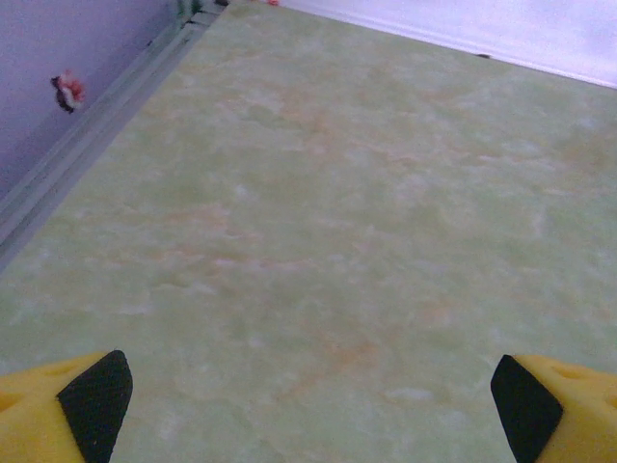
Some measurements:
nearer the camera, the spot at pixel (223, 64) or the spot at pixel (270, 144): The spot at pixel (270, 144)
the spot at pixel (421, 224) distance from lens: 33 centimetres
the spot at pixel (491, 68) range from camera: 47 centimetres
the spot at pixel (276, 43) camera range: 46 centimetres
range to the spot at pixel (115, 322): 26 centimetres
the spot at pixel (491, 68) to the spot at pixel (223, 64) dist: 33 centimetres
